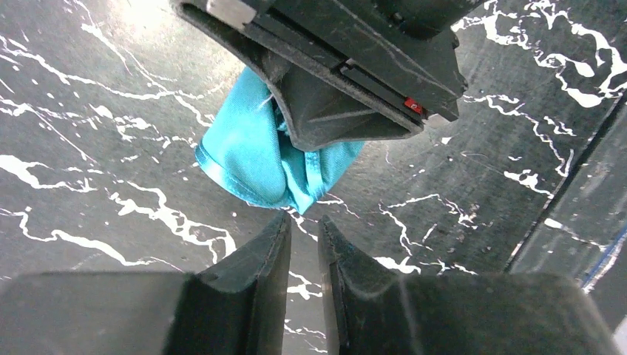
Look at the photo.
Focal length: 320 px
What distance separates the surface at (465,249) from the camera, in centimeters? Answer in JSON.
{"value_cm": 24.0}
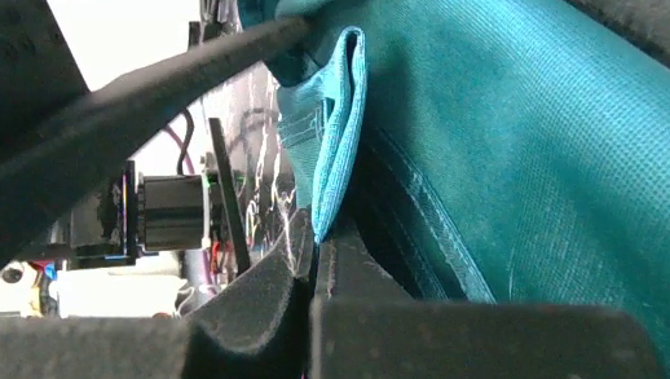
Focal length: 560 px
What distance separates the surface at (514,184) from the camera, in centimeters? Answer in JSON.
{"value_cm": 9.2}
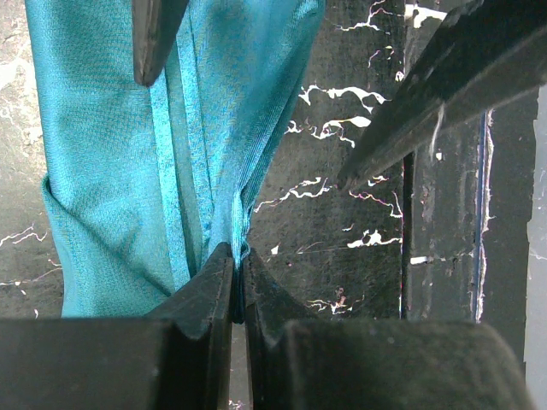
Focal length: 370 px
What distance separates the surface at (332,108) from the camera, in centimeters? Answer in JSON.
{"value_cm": 23.5}
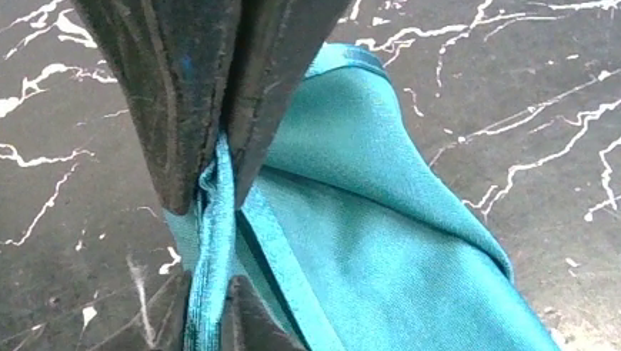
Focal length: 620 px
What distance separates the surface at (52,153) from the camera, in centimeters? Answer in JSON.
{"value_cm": 22.4}
